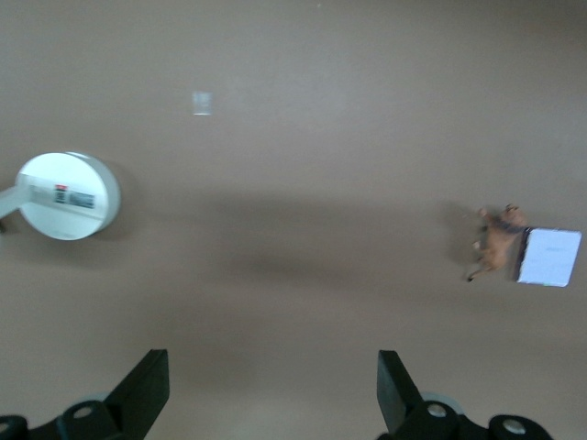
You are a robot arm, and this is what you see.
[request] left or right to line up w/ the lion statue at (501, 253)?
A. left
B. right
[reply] B. right
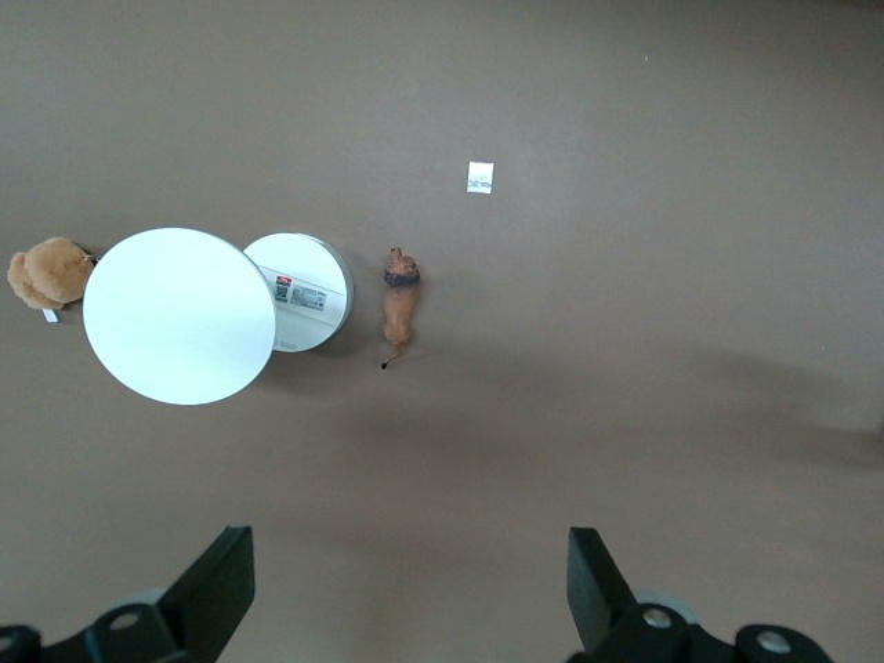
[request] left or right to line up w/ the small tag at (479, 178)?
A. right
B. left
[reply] A. right
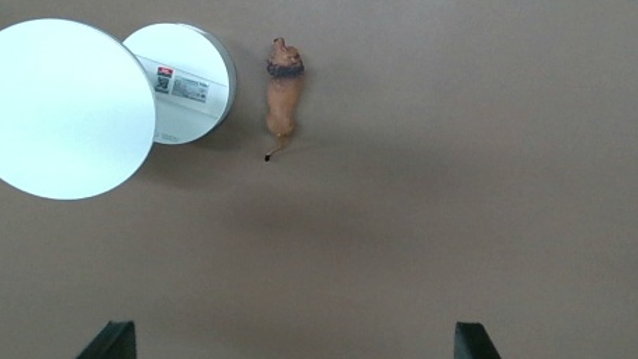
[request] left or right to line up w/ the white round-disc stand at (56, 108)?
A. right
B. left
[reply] B. left
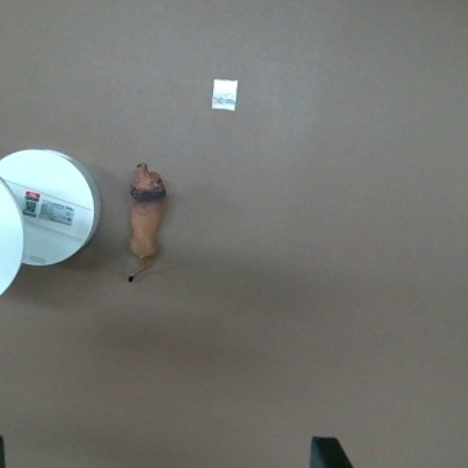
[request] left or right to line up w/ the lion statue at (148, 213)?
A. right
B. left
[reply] B. left
